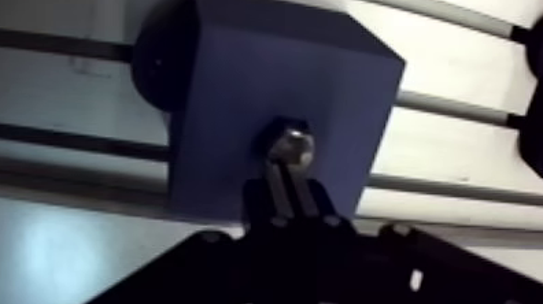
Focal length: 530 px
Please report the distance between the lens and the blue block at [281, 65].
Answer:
The camera is 17.6 centimetres from the blue block at [281, 65].
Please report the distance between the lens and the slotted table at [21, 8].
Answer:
The camera is 21.4 centimetres from the slotted table at [21, 8].
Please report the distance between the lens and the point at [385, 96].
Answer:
The camera is 18.8 centimetres from the point at [385, 96].
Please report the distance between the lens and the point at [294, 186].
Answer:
The camera is 16.2 centimetres from the point at [294, 186].
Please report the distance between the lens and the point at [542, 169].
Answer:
The camera is 28.7 centimetres from the point at [542, 169].
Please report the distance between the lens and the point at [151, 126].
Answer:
The camera is 25.4 centimetres from the point at [151, 126].
